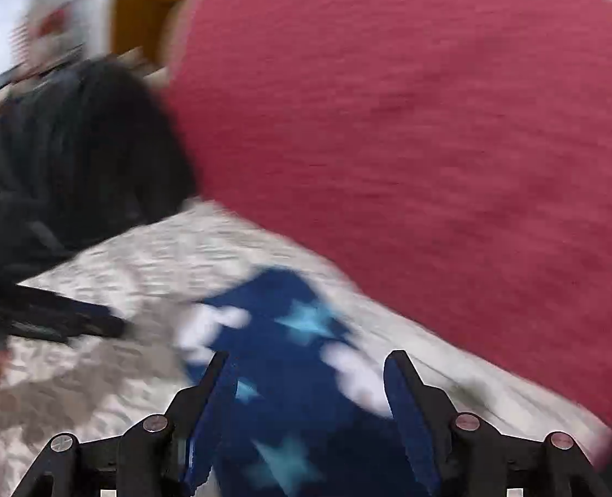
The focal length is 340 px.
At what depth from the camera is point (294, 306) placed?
0.376 meters

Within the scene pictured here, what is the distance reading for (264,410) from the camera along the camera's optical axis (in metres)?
0.268

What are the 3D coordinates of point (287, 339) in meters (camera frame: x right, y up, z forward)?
(-0.020, -0.094, 0.337)

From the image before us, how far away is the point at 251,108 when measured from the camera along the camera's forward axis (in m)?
0.441

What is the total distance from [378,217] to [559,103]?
0.774 ft

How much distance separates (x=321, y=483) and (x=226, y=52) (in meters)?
0.560

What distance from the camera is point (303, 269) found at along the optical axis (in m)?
0.431

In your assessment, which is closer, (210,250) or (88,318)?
(88,318)

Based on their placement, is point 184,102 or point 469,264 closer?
point 469,264

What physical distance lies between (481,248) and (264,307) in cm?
24.3

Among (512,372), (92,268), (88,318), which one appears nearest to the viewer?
(88,318)

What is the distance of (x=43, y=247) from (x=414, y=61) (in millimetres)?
602

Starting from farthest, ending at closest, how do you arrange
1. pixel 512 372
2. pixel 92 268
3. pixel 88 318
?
pixel 92 268
pixel 512 372
pixel 88 318

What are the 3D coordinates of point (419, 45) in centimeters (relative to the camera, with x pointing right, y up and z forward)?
(11.9, 21.8, 29.3)

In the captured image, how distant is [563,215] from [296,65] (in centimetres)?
35.0

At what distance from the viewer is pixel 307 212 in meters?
0.428

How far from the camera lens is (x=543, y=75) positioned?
0.227 m

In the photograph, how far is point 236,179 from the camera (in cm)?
50.4

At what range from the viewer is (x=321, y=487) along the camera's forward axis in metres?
0.213

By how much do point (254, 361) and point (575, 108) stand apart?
40.0 cm

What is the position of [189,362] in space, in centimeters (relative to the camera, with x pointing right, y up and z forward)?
(-12.1, -11.7, 31.8)

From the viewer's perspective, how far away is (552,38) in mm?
210

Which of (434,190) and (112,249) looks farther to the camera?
(112,249)
